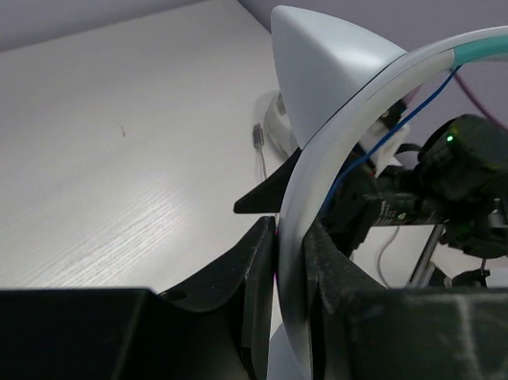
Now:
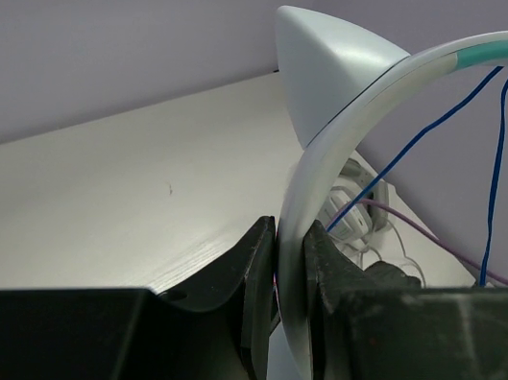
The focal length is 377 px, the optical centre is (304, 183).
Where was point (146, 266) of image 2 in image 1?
[102, 222]
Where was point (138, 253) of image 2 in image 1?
[91, 208]
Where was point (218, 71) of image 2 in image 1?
out of view
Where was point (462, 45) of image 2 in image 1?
moved
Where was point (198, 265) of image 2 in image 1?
[163, 216]
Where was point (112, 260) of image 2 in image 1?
[59, 218]
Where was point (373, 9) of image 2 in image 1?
out of view
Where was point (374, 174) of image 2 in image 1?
hidden
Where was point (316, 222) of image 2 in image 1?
on the gripper
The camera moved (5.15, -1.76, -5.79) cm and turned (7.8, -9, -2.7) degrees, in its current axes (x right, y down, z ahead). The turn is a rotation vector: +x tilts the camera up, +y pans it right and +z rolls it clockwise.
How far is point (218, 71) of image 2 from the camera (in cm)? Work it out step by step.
Same point in image 1: out of view, so can't triangulate
Estimated depth: about 82.7 cm
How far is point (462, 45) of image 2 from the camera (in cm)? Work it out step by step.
Same point in image 1: it moved, so can't triangulate
Estimated depth: about 12.1 cm
